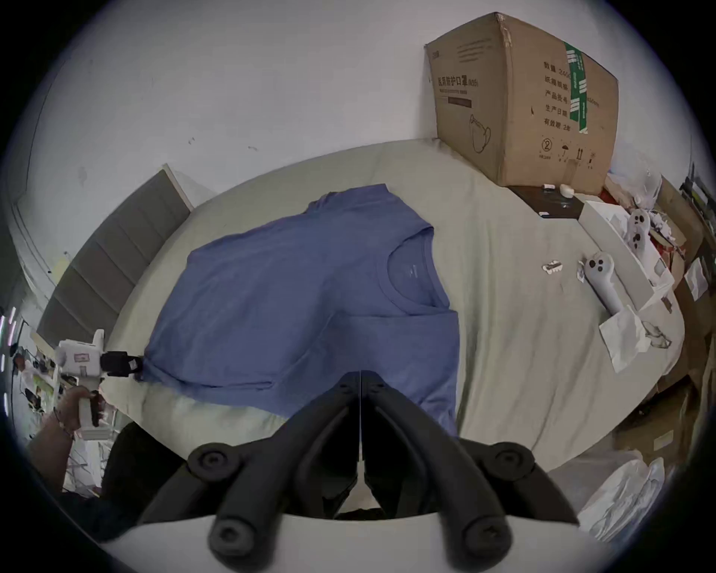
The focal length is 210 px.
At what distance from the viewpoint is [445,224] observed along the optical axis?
0.386 meters

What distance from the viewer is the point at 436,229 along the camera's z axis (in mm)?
381

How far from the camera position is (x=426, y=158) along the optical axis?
64.2cm

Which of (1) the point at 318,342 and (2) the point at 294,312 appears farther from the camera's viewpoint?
(2) the point at 294,312

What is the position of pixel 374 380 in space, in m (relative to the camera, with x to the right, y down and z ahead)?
(0.008, 0.045, 0.095)

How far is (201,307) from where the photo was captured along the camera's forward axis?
39.0 centimetres

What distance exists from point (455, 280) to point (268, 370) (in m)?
0.302

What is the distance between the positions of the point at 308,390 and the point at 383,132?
3.547 ft

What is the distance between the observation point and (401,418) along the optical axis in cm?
6.5

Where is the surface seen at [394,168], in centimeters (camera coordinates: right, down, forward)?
(11.8, -38.6, 61.6)

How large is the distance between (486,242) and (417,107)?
862mm

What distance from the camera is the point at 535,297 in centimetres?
24.6

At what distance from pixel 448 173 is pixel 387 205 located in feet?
0.858

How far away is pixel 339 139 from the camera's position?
87.4 cm

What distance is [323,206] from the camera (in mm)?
510

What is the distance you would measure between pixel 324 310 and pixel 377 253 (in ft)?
0.454

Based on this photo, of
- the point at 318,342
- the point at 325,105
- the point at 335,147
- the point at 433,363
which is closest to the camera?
the point at 433,363

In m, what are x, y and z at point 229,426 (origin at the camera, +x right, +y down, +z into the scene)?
(-0.182, 0.197, 0.220)

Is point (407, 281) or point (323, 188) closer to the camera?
point (407, 281)

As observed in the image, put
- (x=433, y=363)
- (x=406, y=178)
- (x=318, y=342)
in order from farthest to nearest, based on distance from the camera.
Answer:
(x=406, y=178) > (x=318, y=342) > (x=433, y=363)

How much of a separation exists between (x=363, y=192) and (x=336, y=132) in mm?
622

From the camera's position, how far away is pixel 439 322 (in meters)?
0.262

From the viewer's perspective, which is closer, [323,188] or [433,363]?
[433,363]
